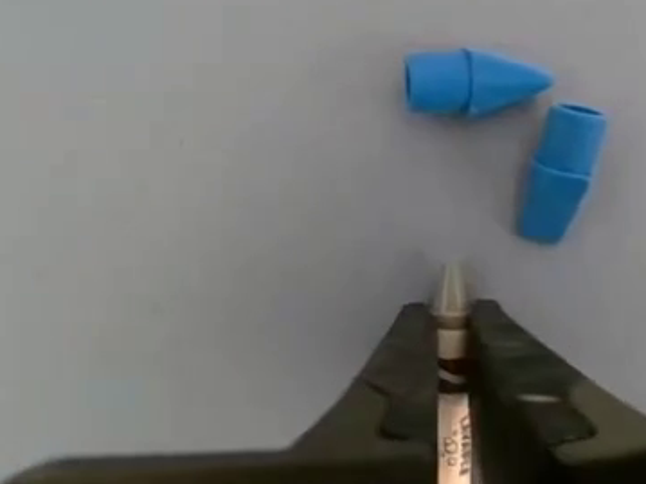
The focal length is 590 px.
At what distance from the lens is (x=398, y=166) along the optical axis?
0.09 metres

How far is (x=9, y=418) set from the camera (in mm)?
103

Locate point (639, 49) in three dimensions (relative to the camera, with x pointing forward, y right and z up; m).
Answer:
(0.082, 0.047, 0.029)

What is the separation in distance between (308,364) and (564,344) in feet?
0.13

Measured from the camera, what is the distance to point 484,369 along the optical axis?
8.1 centimetres

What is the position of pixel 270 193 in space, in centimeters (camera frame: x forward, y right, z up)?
(9.2, -0.8, 0.8)

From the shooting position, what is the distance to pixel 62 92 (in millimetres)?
94

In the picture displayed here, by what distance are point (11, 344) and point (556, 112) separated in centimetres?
9.3

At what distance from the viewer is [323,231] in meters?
0.09

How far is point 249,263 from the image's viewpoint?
0.09 meters

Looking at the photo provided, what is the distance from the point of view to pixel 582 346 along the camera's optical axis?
8.6 cm

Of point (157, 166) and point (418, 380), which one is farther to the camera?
point (157, 166)

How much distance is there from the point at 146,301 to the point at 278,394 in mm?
26

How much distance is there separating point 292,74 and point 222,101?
0.01m

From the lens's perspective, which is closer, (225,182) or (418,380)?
(418,380)

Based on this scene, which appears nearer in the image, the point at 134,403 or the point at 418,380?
the point at 418,380

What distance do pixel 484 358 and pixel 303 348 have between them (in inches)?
1.14

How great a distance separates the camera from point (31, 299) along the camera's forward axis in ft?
0.33

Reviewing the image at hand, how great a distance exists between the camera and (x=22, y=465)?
10.4 cm

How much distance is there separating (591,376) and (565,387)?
22mm

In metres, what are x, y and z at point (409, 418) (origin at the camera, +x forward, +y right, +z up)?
(0.064, 0.010, -0.019)
